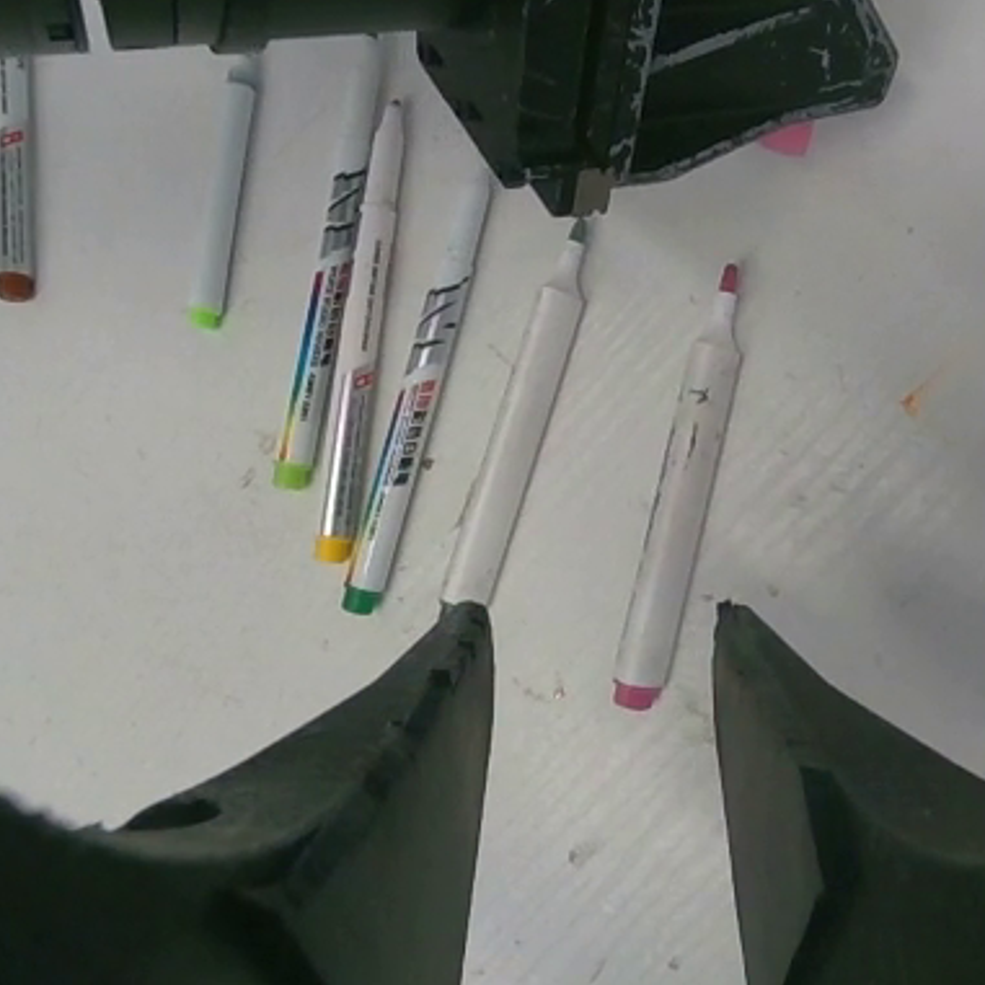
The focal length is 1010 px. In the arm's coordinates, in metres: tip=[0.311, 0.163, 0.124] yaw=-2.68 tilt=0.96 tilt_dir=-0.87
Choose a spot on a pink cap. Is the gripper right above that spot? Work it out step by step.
Pink cap: at (637, 699)
Where the gripper would land: (746, 592)
Error right in the picture ≈ -0.026 m
Error up in the picture ≈ -0.026 m
Picture right, in the arm's axes = (cos(yaw), sin(yaw)) = (cos(-2.68), sin(-2.68)) = (-0.895, -0.445)
Picture up, in the arm's axes = (-sin(yaw), cos(yaw)) = (0.445, -0.895)
Move = error right · picture right + error up · picture up = -0.026 · (-0.895, -0.445) + (-0.026) · (0.445, -0.895) = (0.012, 0.035) m
New position = tip + move = (0.311, 0.163) + (0.012, 0.035) = (0.323, 0.198) m
Length of the move = √(0.012² + 0.035²) = 0.037 m
Lined up (within 0.02 m)? 0.037 ≥ 0.02, so no
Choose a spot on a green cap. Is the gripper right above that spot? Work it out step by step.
Green cap: at (290, 474)
Where the gripper would land: (746, 592)
Error right in the picture ≈ -0.128 m
Error up in the picture ≈ 0.032 m
Picture right, in the arm's axes = (cos(yaw), sin(yaw)) = (cos(-2.68), sin(-2.68)) = (-0.895, -0.445)
Picture up, in the arm's axes = (-sin(yaw), cos(yaw)) = (0.445, -0.895)
Move = error right · picture right + error up · picture up = -0.128 · (-0.895, -0.445) + 0.032 · (0.445, -0.895) = (0.129, 0.028) m
New position = tip + move = (0.311, 0.163) + (0.129, 0.028) = (0.440, 0.191) m
Length of the move = √(0.129² + 0.028²) = 0.132 m
Lined up (within 0.02 m)? 0.132 ≥ 0.02, so no
